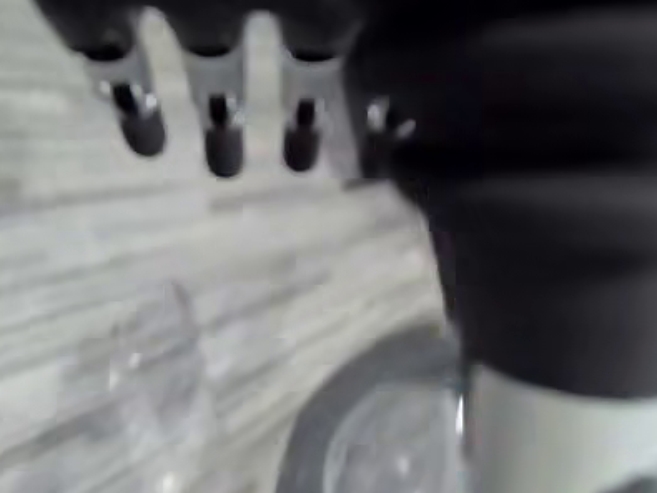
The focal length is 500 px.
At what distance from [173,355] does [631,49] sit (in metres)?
0.792

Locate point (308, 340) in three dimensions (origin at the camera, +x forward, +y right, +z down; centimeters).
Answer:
(103.4, -4.3, 19.6)

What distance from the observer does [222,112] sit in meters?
0.137

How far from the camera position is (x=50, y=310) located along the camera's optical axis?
623mm

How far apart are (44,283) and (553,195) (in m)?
0.698

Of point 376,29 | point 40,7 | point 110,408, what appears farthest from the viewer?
point 110,408

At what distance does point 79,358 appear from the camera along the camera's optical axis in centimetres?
64.3

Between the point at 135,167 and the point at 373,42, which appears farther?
the point at 135,167

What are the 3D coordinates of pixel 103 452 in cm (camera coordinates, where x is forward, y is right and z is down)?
(64.5, -30.7, 28.0)

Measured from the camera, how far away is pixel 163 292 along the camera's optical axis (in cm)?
76.9

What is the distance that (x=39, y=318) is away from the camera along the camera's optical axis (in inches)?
23.99

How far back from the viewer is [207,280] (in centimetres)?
84.4

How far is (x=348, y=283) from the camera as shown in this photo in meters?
1.187

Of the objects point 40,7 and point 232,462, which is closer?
point 40,7

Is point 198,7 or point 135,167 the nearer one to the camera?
point 198,7

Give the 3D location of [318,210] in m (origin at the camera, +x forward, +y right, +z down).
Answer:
(1.140, -0.025, -0.080)

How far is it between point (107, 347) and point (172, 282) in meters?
0.150

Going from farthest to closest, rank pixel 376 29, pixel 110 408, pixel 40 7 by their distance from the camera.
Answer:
pixel 110 408
pixel 40 7
pixel 376 29

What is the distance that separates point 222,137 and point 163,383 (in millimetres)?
677

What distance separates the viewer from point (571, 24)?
0.042 meters

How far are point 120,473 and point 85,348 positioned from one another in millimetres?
182

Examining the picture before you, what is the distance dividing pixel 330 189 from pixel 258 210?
0.872ft

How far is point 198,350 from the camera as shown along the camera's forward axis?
0.804 m
